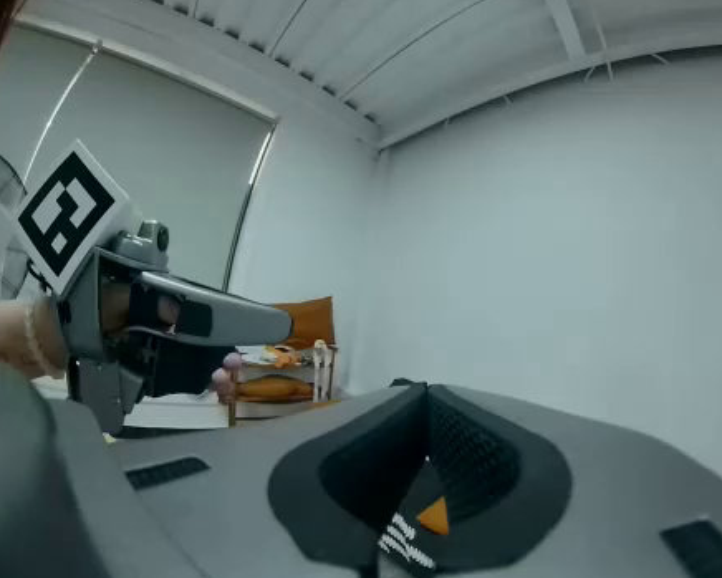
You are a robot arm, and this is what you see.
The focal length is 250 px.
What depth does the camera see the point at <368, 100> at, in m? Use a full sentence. The point at <368, 100> appears at a camera distance of 1.922 m.
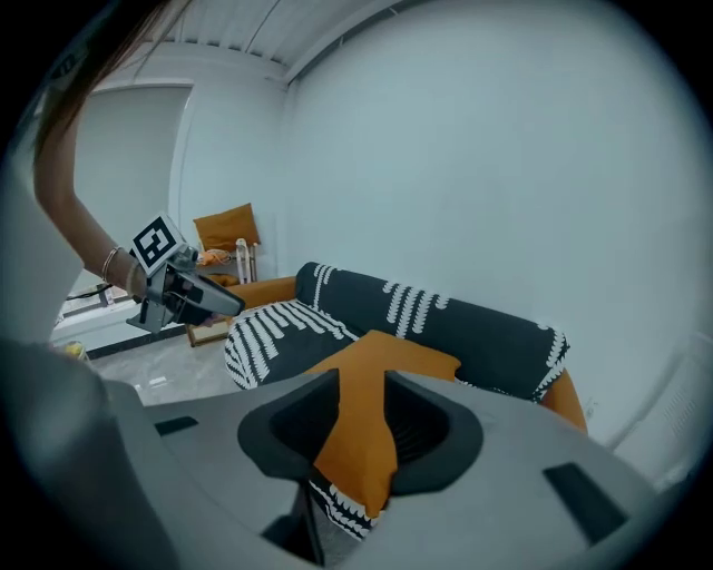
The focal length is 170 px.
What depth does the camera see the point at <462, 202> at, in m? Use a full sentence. The point at <462, 202> appears at a camera distance of 0.565 m.
